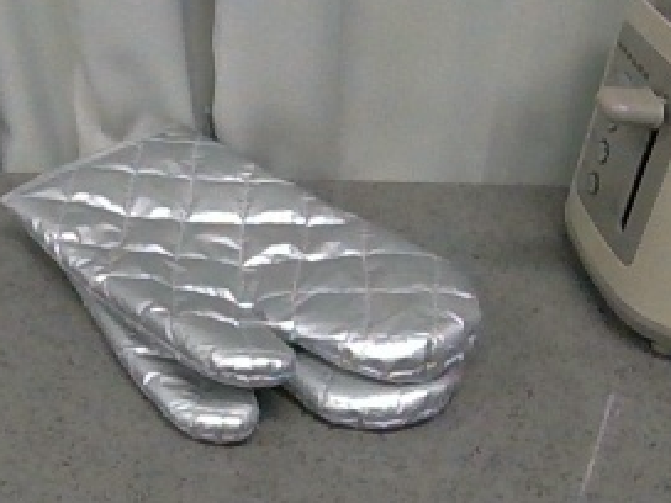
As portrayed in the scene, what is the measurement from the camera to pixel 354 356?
48.8 centimetres

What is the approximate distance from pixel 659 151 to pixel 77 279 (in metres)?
0.310

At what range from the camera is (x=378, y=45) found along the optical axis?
2.127ft

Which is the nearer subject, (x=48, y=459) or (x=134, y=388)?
(x=48, y=459)

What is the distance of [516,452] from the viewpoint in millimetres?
499

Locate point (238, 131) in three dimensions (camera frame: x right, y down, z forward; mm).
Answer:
(-65, -79, 651)

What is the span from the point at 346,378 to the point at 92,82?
271mm

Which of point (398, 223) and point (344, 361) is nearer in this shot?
point (344, 361)

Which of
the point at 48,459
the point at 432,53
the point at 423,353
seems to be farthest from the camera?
the point at 432,53

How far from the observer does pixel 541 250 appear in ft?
2.144

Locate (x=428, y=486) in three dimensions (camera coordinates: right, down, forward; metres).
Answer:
(0.042, 0.109, 0.472)

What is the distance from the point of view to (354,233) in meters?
0.570

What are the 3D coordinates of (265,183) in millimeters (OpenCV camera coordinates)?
(-44, -42, 607)

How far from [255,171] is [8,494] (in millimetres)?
262

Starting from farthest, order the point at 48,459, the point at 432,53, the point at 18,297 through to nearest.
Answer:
the point at 432,53 > the point at 18,297 > the point at 48,459

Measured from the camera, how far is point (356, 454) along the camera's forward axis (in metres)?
0.484

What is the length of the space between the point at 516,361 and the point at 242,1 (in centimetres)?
26.4

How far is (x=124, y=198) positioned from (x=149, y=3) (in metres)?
0.123

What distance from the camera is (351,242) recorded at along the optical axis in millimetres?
561

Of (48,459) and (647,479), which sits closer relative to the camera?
(48,459)

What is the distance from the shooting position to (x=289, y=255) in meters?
0.556

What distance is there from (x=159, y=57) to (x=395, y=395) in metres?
0.272

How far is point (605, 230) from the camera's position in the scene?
581 millimetres
